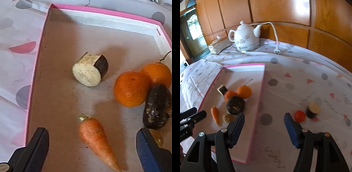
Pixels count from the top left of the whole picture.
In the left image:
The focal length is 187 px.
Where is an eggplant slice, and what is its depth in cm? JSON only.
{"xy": [90, 69], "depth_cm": 19.2}
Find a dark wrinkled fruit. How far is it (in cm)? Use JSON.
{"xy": [158, 106], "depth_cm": 17.1}
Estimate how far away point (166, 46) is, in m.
0.269
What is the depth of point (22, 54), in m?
0.223
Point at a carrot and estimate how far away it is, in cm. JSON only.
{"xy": [96, 141], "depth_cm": 15.5}
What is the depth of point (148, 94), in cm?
18.0
